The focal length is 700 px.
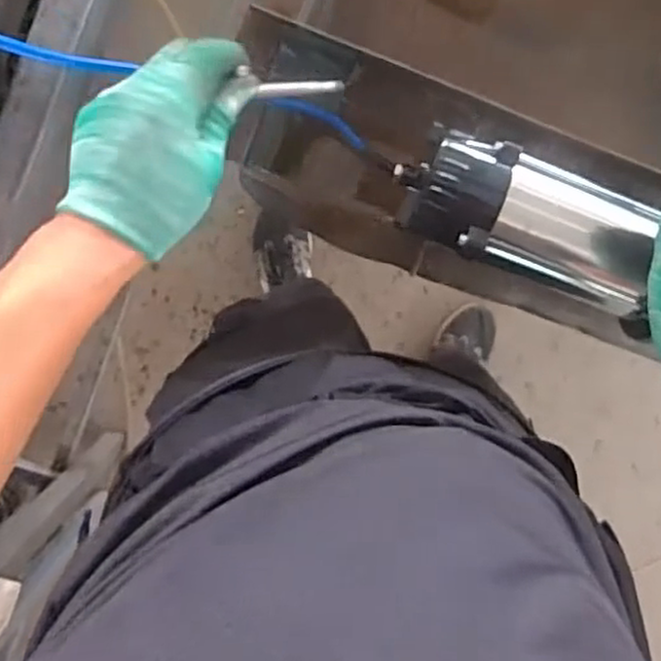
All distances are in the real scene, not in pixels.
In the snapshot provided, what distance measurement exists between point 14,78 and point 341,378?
1.127 feet

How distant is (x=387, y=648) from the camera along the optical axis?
0.836 ft

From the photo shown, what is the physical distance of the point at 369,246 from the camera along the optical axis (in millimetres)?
590

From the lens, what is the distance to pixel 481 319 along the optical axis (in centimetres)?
134.6

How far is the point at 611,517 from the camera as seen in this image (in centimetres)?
133.8

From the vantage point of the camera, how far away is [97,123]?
42.8 centimetres

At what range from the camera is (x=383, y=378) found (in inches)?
19.18

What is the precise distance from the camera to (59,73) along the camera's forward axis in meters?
0.572

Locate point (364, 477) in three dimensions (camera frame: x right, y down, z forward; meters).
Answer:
(0.021, 0.064, 0.348)

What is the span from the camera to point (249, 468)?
0.403 meters

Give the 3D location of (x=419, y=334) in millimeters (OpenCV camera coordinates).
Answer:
(189, -5, 1403)

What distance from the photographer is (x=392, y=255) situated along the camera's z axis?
23.22 inches

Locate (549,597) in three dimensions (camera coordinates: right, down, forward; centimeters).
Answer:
(9.9, 11.2, 31.7)

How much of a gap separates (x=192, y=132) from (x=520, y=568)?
0.294m
